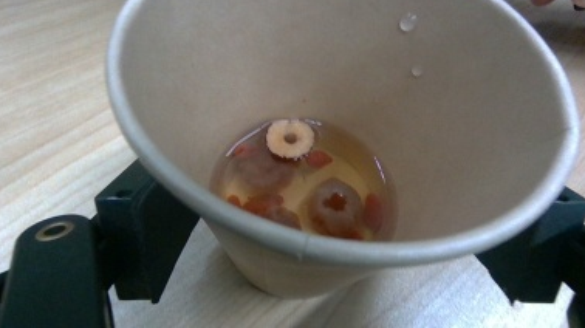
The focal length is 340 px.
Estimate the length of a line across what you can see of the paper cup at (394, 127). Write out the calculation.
Real size ≈ 7.1 cm
Endpoints: (121, 127), (578, 127)
Size in pixels = 578 − 121 = 457 px
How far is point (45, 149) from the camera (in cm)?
13.1
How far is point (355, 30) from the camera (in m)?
0.089
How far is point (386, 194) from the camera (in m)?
0.102
